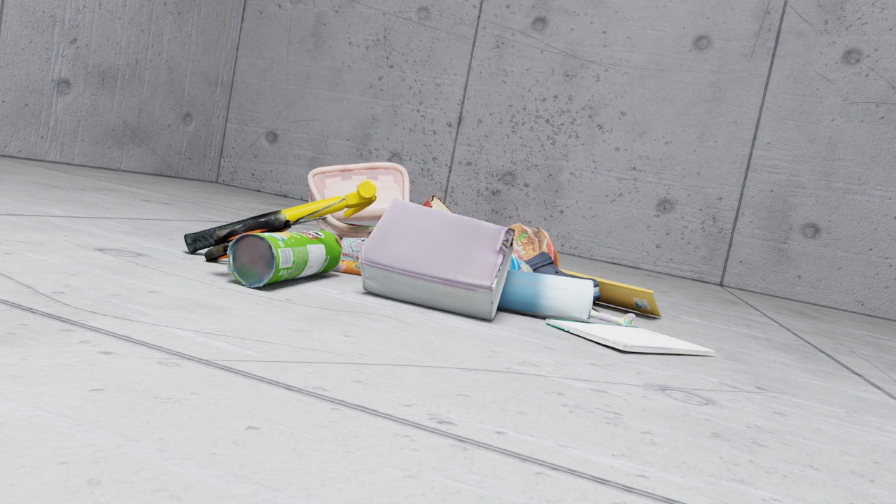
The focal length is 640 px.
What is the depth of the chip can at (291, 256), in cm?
91.2
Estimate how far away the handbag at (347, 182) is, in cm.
118.8
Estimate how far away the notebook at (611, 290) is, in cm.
127.8
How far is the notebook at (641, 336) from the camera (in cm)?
95.0
